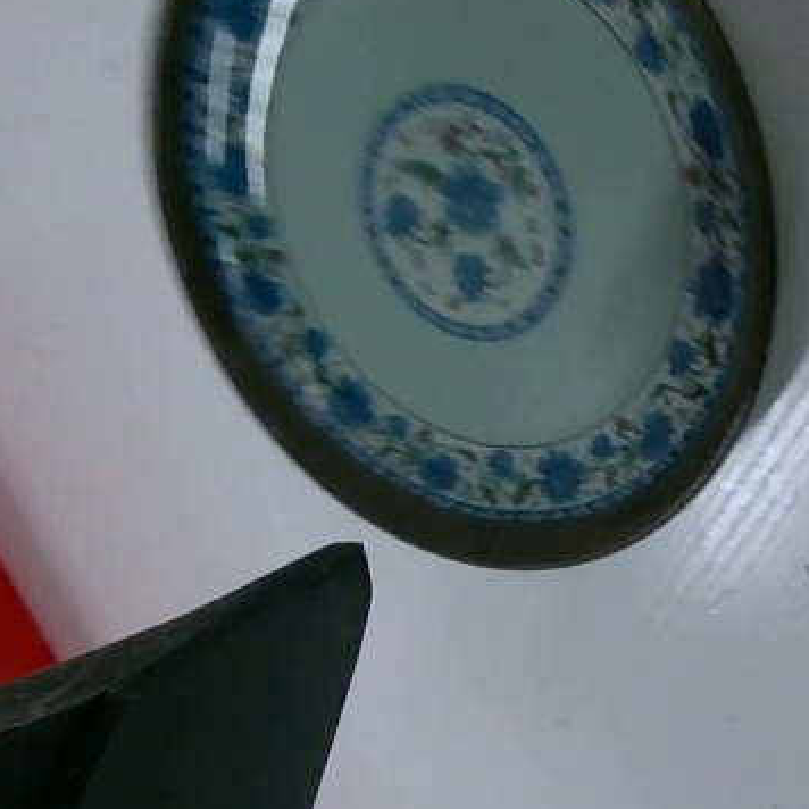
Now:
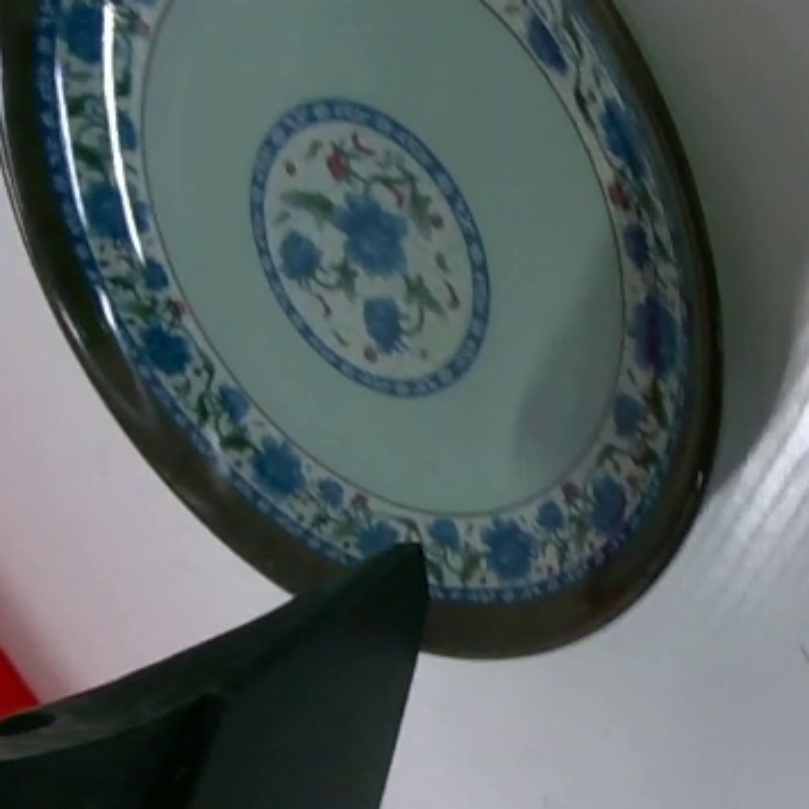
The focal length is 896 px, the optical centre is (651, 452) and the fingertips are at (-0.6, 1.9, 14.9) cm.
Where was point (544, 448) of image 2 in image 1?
[602, 387]
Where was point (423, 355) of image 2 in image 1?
[503, 304]
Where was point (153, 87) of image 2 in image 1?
[290, 65]
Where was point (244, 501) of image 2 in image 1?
[317, 431]
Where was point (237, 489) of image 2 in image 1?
[311, 421]
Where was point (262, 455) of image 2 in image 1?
[338, 391]
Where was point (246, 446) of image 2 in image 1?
[324, 382]
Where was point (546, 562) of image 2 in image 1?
[595, 486]
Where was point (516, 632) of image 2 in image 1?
[561, 546]
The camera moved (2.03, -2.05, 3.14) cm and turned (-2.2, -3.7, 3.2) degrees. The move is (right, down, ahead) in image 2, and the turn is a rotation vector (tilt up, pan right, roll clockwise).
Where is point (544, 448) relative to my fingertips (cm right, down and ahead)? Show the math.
In image 1: (602, 387)
Lens distortion: small
Corrected for the turn = (602, 387) rotated by (2.2, 3.7, -3.2) degrees = (655, 354)
Parallax in x = 655 - 544 = 111 px
Pixels from centre = 655 - 651 = 4 px
Depth = (focal length * move right - pixels from centre * move ahead) / parallax = (896 * 2.03 - 4 * 3.14) / 111 = (1818.88 - 12.56) / 111 = 1806.32 / 111 = 16.3 cm
Right of the camera = (x - centre x) * depth / focal length = (544 - 651) * 16.3 / 896 = -1.9 cm
Down from the camera = (y - centre y) * depth / focal length = (448 - 452) * 16.3 / 896 = -0.1 cm
Offset = (right, down, depth) - fingertips = (-1.9, -0.1, 16.3) - (-0.6, 1.9, 14.9) = (-1.3, -2.0, 1.4) cm
If I closed now, would that point be between the fingertips? no
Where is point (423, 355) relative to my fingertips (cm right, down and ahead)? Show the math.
In image 1: (503, 304)
Lens distortion: small
Corrected for the turn = (503, 304) rotated by (2.2, 3.7, -3.2) degrees = (552, 277)
Parallax in x = 552 - 423 = 129 px
Pixels from centre = 552 - 651 = -99 px
Depth = (focal length * move right - pixels from centre * move ahead) / parallax = (896 * 2.03 - (-99) * 3.14) / 129 = (1818.88 - (-310.86)) / 129 = 2129.74 / 129 = 16.5 cm
Right of the camera = (x - centre x) * depth / focal length = (423 - 651) * 16.5 / 896 = -4.2 cm
Down from the camera = (y - centre y) * depth / focal length = (355 - 452) * 16.5 / 896 = -1.8 cm
Offset = (right, down, depth) - fingertips = (-4.2, -1.8, 16.5) - (-0.6, 1.9, 14.9) = (-3.6, -3.7, 1.6) cm
If I closed now, would that point be between the fingertips? no
